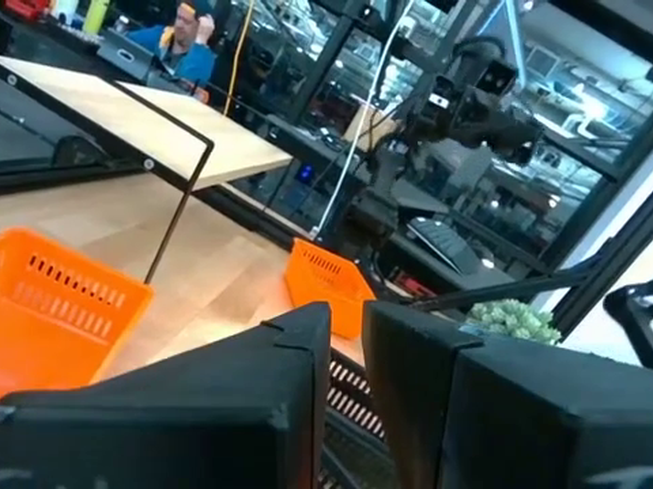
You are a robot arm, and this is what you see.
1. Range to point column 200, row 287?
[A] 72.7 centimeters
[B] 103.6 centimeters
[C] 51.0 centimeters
[C] 51.0 centimeters
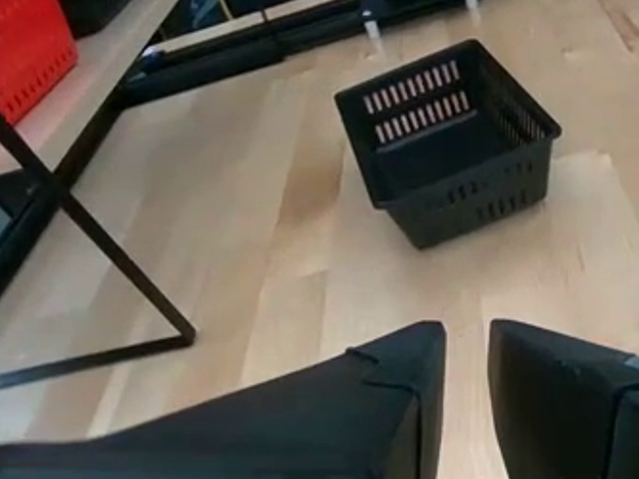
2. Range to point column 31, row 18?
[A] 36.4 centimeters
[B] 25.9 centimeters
[A] 36.4 centimeters
